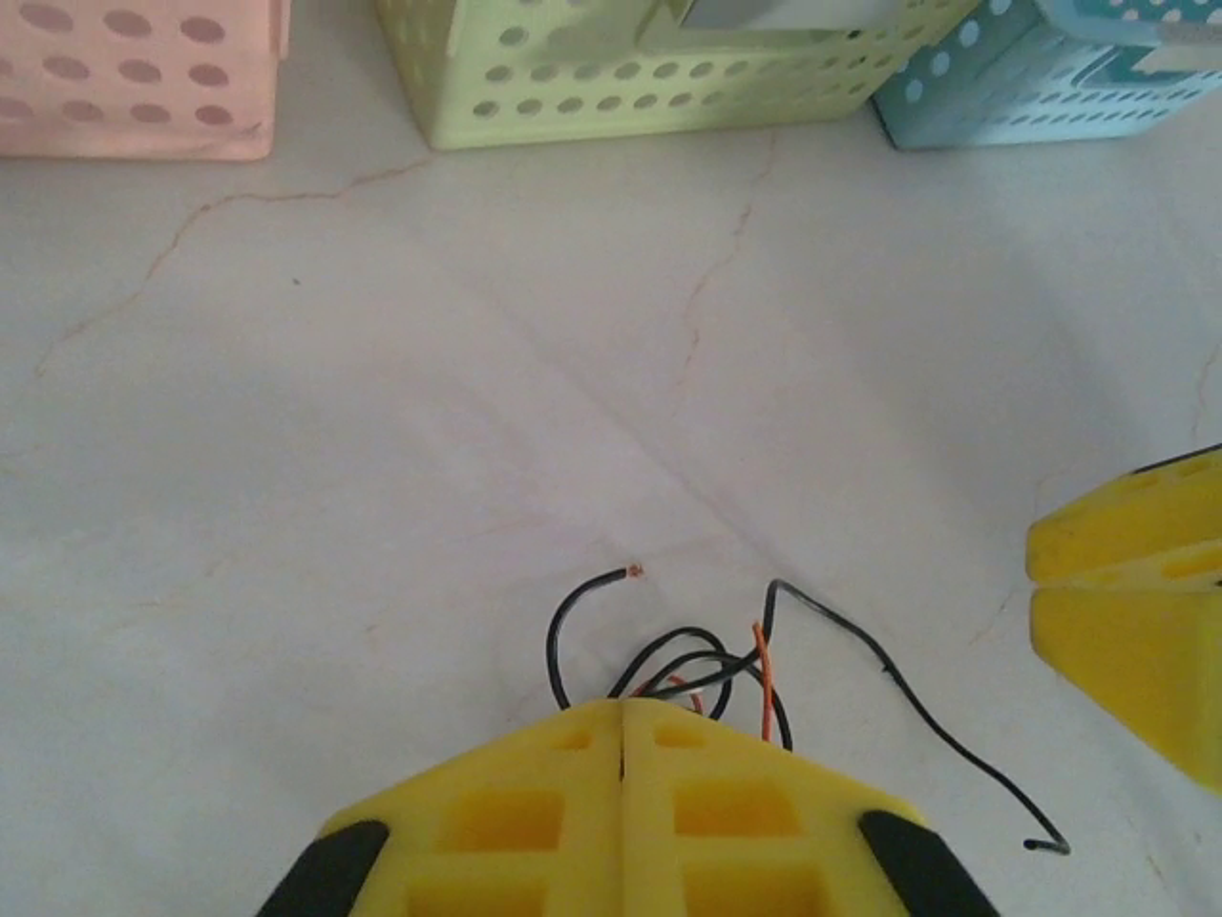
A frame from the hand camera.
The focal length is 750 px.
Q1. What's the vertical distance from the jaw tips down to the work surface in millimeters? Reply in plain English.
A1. The drop is 119 mm.

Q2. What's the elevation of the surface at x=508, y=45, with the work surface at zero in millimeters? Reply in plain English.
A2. It's 53 mm up.

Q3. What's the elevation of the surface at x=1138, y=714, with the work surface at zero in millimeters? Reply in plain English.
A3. It's 119 mm up.

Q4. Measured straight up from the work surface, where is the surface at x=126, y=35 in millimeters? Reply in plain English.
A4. Its height is 55 mm.

